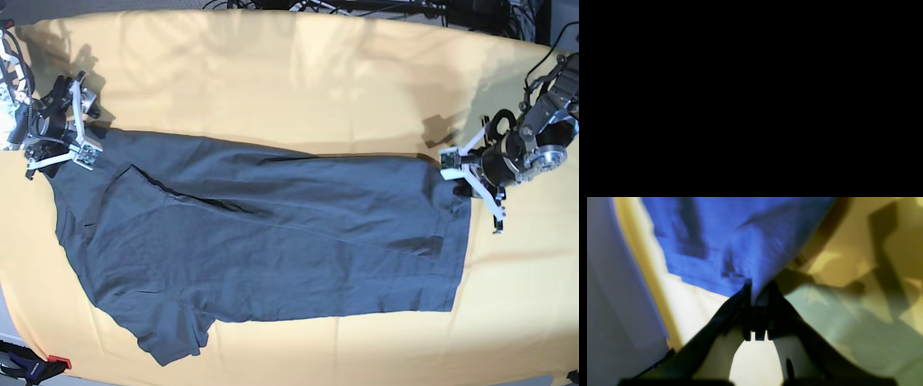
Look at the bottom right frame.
The depth of the surface at (871,361) is 0.11 m.
The distance from the camera to the surface at (852,283) comes out to 0.10 m.
Looking at the surface at (640,279) and the surface at (892,347), the one further back is the surface at (640,279).
Measured in 3D, the distance from the surface at (892,347) to the surface at (847,286) is 0.05 m.
The surface at (861,254) is at a depth of 0.09 m.
